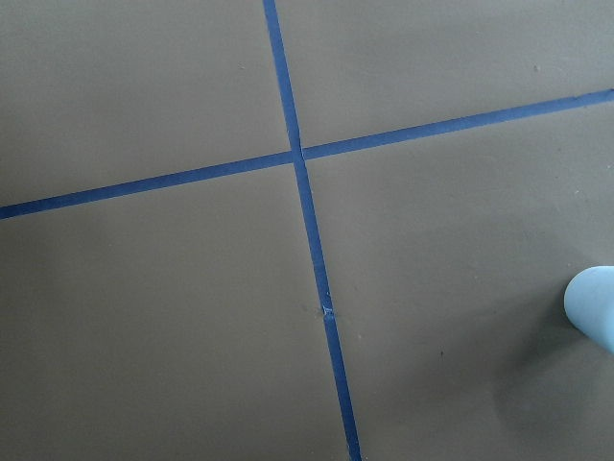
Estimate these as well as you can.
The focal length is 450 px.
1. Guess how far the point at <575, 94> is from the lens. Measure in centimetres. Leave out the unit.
36.6
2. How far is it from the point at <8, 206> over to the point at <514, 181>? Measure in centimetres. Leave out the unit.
42.5
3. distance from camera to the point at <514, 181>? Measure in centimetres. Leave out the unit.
37.0
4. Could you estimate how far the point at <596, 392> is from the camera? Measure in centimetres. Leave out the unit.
37.7
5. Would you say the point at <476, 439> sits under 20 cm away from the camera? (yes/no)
no
